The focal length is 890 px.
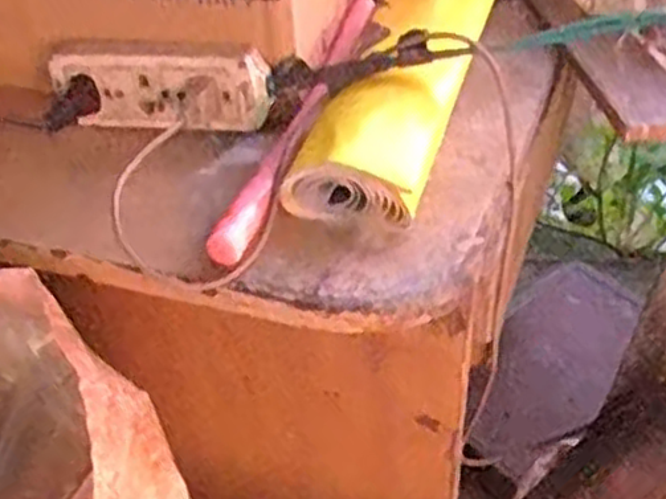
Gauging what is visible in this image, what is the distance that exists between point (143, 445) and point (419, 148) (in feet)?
0.712

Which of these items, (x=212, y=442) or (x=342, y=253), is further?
(x=212, y=442)

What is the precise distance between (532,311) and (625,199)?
0.288 meters

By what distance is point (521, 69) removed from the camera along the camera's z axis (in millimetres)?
617

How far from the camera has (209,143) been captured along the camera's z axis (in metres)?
0.564

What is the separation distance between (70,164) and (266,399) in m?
0.214

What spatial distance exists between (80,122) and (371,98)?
18.9 centimetres

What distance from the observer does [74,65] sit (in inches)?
22.15

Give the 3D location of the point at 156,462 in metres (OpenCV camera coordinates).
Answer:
(-0.088, 0.107, 0.437)

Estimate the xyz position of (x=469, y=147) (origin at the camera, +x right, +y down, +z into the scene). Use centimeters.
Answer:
(8.4, -6.2, 55.4)

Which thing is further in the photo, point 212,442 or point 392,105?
point 212,442

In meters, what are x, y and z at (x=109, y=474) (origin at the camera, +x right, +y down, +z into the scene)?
(-0.094, 0.095, 0.367)

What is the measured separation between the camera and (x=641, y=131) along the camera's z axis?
0.565m

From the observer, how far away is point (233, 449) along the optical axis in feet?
2.220

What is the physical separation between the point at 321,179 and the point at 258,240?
4.7 centimetres

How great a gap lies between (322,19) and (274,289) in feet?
0.712

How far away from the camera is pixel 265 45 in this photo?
540 mm

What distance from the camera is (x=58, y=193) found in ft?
1.971

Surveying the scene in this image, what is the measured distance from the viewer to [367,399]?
2.062ft

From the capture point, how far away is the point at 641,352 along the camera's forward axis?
2.369ft
